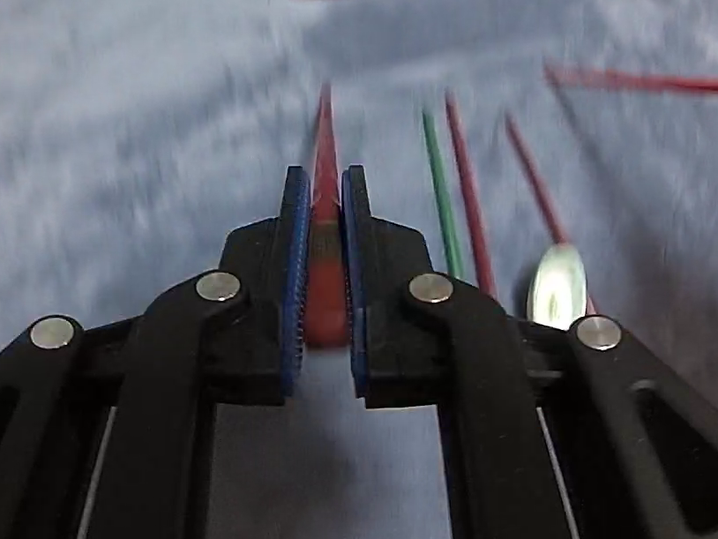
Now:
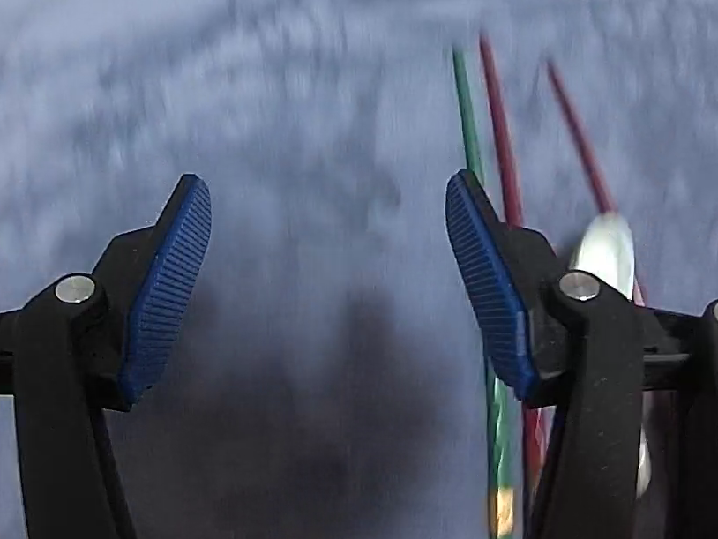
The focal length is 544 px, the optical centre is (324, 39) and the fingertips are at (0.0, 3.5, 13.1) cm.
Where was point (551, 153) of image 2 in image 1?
[511, 194]
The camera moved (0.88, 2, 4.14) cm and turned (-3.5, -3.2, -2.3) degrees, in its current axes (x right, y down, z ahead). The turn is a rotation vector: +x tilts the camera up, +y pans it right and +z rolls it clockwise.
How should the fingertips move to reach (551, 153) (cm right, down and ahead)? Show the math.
Same point in image 1: (511, 194)
Lens distortion: too large to triangulate
Depth ~ 23.0 cm
Right of the camera ~ 10.4 cm
Down from the camera ~ 5.2 cm
From the fingertips = (right, down, depth) - fingertips = (10.4, 5.2, 23.0) - (0.0, 3.5, 13.1) = (10.4, 1.7, 9.9) cm
Between the fingers? no
